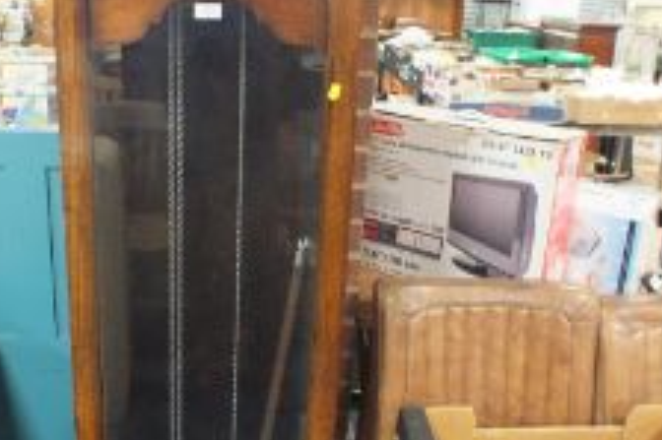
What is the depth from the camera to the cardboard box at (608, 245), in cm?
176.1
